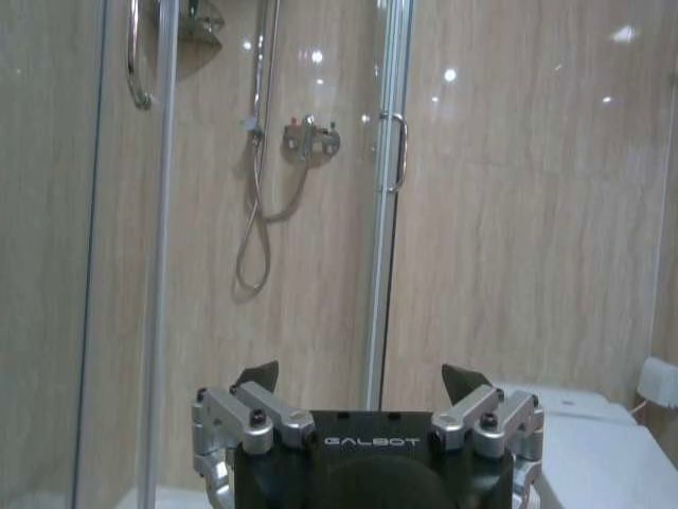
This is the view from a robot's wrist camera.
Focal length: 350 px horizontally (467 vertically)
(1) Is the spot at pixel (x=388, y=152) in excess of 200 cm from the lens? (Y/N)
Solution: N
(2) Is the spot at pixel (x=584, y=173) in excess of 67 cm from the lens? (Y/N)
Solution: Y
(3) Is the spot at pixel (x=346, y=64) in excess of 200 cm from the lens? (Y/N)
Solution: N
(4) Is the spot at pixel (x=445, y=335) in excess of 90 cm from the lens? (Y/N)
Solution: Y
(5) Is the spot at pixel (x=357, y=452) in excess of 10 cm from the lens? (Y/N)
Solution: Y
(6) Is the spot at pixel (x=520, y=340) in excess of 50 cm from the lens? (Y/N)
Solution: Y
